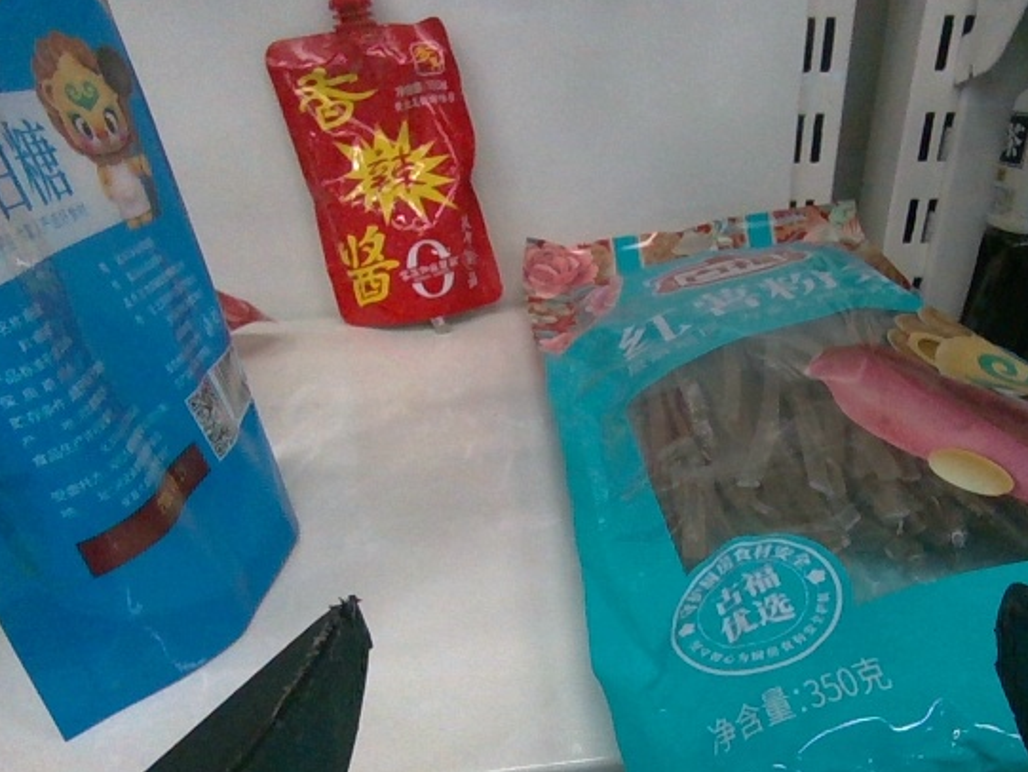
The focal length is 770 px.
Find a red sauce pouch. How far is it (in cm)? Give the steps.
Pixel: (369, 92)
Edges: (306, 180), (472, 131)
Size in pixels = sqrt((472 - 306)^2 + (180 - 131)^2) = 173 px
True size: about 9.2 cm
Distance from the camera = focal length * true size / size in pixels = 770 * 9.2 / 173 = 40.9 cm
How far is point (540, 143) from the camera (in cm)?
42.2
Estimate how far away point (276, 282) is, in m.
0.44
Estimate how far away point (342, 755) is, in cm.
9.1
